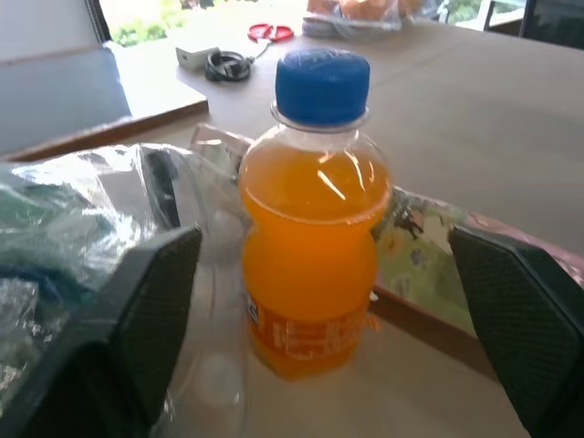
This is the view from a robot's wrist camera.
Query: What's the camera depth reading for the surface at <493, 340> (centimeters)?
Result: 8.0 cm
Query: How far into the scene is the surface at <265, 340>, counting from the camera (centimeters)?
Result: 15.9 cm
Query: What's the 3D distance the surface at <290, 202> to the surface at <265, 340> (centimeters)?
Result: 7.4 cm
